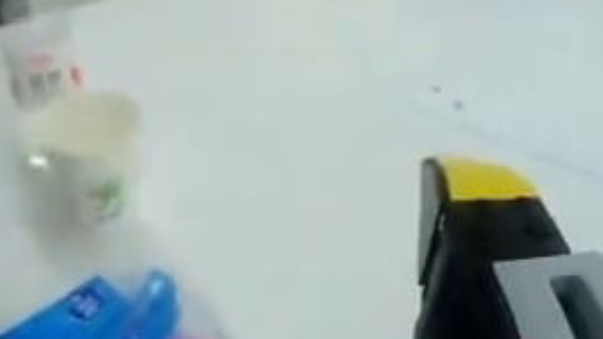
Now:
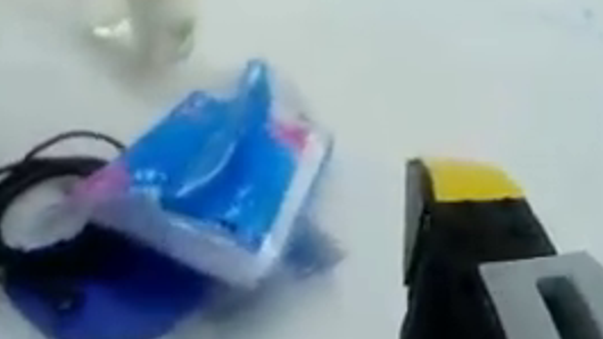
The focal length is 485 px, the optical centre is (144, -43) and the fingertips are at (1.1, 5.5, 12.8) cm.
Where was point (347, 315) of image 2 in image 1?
out of view
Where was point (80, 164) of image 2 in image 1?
out of view
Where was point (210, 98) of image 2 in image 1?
[110, 292]
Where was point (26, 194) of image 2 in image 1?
out of view
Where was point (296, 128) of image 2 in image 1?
out of view
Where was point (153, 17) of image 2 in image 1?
[72, 176]
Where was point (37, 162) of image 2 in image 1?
out of view
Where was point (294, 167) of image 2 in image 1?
out of view
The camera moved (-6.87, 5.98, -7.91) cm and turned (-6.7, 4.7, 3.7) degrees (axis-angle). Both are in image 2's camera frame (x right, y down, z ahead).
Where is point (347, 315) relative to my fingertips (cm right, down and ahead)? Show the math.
In image 1: out of view, so can't triangulate
Depth: about 17.3 cm
Right of the camera: about 9.9 cm
Down from the camera: about 17.5 cm
Offset = (right, down, depth) - fingertips = (9.9, 17.5, 17.3) - (1.1, 5.5, 12.8) = (8.8, 12.0, 4.5) cm
Between the fingers? no
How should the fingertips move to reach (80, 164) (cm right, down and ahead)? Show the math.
In image 1: out of view, so can't triangulate
Depth: about 28.7 cm
Right of the camera: about -4.0 cm
Down from the camera: about 13.3 cm
Offset = (right, down, depth) - fingertips = (-4.0, 13.3, 28.7) - (1.1, 5.5, 12.8) = (-5.1, 7.8, 15.9) cm
Between the fingers? no
